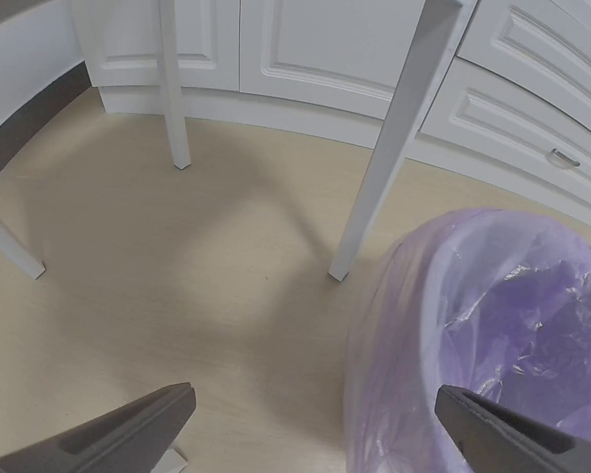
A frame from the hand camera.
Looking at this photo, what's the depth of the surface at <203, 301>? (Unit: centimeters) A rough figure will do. around 35 centimeters
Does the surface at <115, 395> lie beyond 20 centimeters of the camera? yes
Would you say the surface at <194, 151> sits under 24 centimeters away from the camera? no
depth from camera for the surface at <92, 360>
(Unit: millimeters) around 284 millimeters
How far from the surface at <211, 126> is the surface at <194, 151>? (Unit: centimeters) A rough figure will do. around 11 centimeters
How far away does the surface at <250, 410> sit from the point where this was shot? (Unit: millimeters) around 276 millimeters
